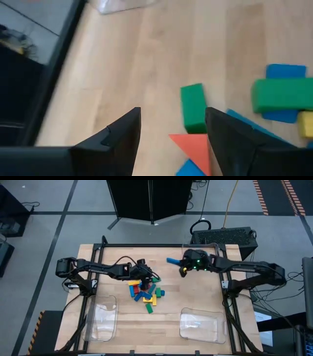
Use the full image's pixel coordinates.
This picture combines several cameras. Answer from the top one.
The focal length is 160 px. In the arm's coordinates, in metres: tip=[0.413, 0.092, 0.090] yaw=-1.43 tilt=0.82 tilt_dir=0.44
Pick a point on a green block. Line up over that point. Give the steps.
Green block: at (192, 108)
Going straight down, the gripper lands at: (187, 132)
Offset right in the image ~ 0.006 m
Offset up in the image ~ 0.030 m
Image right, in the arm's axes = (cos(yaw), sin(yaw)) = (cos(-1.43), sin(-1.43)) = (0.140, -0.990)
Image up, in the arm's axes = (-sin(yaw), cos(yaw)) = (0.990, 0.140)
Move = offset right * image right + offset up * image up = 0.006 * (0.140, -0.990) + 0.030 * (0.990, 0.140) = (0.031, -0.002) m
Goal = tip + move = (0.413, 0.092) + (0.031, -0.002) = (0.444, 0.090) m
Distance to move = sqrt(0.031**2 + (-0.002)**2) = 0.031 m
Lined up before the move (within 0.02 m)? 0.031 >= 0.02, so no
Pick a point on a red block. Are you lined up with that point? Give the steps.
Red block: at (192, 143)
Going straight down, the gripper lands at: (187, 132)
Offset right in the image ~ 0.005 m
Offset up in the image ~ -0.011 m
Image right, in the arm's axes = (cos(yaw), sin(yaw)) = (cos(-1.43), sin(-1.43)) = (0.140, -0.990)
Image up, in the arm's axes = (-sin(yaw), cos(yaw)) = (0.990, 0.140)
Move = offset right * image right + offset up * image up = 0.005 * (0.140, -0.990) + (-0.011) * (0.990, 0.140) = (-0.010, -0.006) m
Goal = tip + move = (0.413, 0.092) + (-0.010, -0.006) = (0.403, 0.086) m
Distance to move = sqrt((-0.010)**2 + (-0.006)**2) = 0.012 m
Lined up (within 0.02 m)? 0.012 < 0.02, so yes
